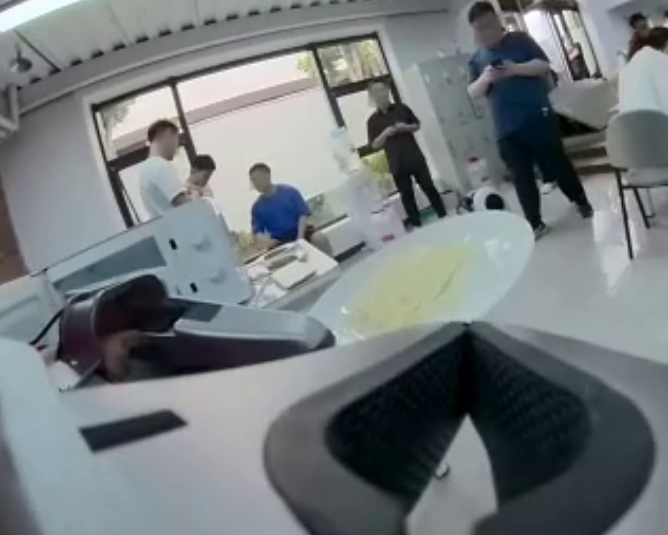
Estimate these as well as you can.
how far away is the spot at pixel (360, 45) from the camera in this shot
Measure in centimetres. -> The depth is 329.9 cm.
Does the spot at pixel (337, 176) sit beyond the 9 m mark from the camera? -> no
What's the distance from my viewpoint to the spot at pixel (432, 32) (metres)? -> It's 3.155 m away.
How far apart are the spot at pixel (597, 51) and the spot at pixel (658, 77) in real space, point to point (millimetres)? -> It's about 3920 mm.
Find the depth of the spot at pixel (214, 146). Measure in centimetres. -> The spot at pixel (214, 146) sits about 323.9 cm away.
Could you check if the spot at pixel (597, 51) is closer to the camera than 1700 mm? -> no
